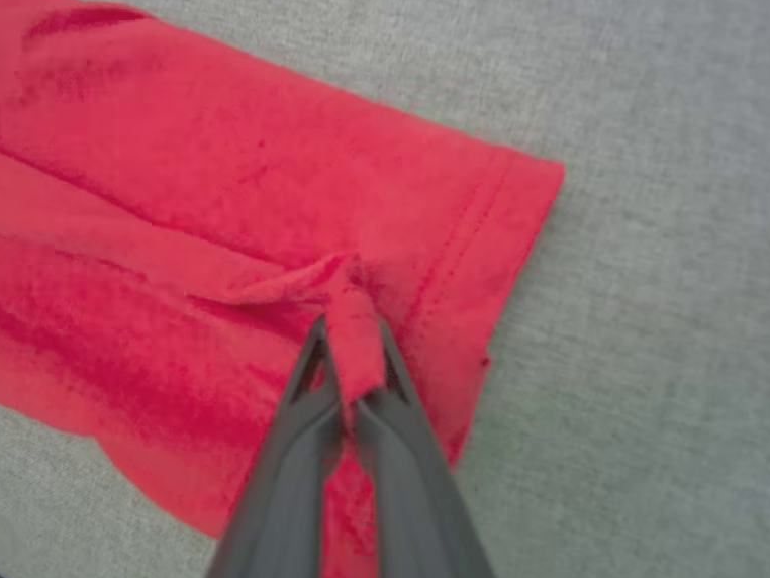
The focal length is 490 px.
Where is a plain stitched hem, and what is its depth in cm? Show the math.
Pixel: (502, 246)
Edge pixels: (428, 282), (502, 310)
Size in pixels = √((502 − 428)² + (310 − 282)²) = 79 px
True size ≈ 2.0 cm
Distance from the camera = focal length × true size ÷ size in pixels = 490 × 2.0 ÷ 79 = 12.4 cm
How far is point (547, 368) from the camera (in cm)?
12.5
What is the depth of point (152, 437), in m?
0.138
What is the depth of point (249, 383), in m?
0.132
